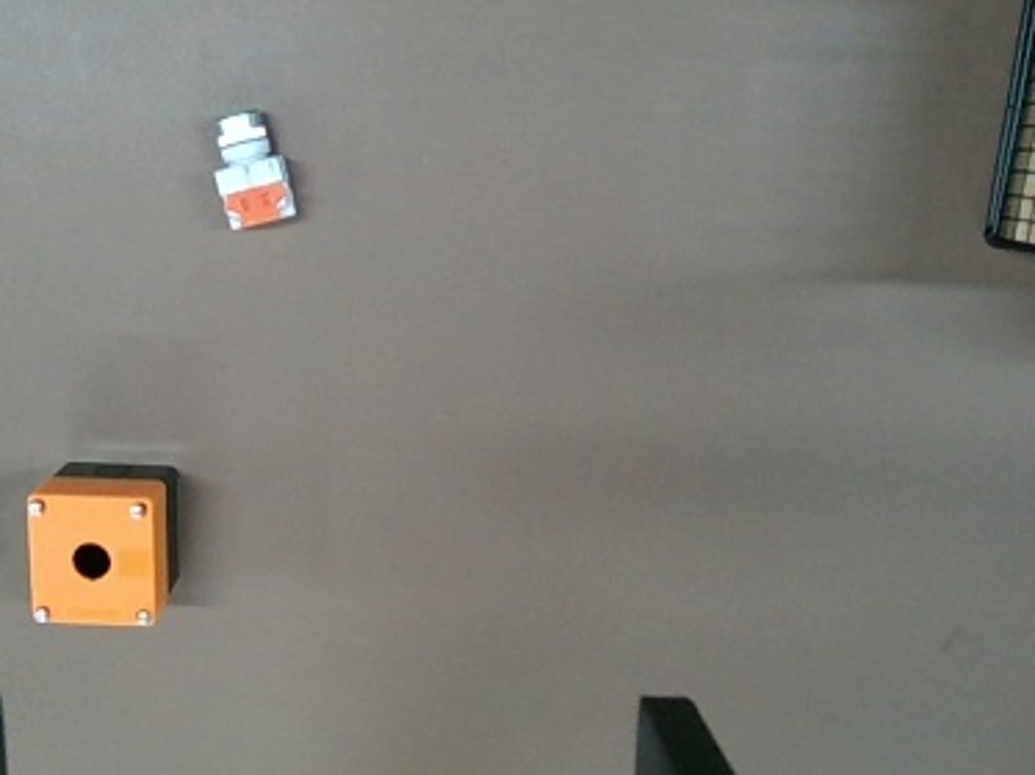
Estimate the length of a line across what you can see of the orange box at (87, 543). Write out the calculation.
Real size ~ 8.2 cm
Edge pixels: (29, 543), (175, 543)
Apparent size = 175 - 29 = 146 px
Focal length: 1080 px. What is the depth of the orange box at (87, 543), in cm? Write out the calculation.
Distance from the camera = focal length * real size / apparent size = 1080 * 8.2 / 146 = 60.7 cm
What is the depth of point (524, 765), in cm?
68.7
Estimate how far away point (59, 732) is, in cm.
69.2
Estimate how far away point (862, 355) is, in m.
0.63
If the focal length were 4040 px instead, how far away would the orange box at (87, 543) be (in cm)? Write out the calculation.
Distance from the camera = focal length * real size / apparent size = 4040 * 8.2 / 146 = 226.9 cm
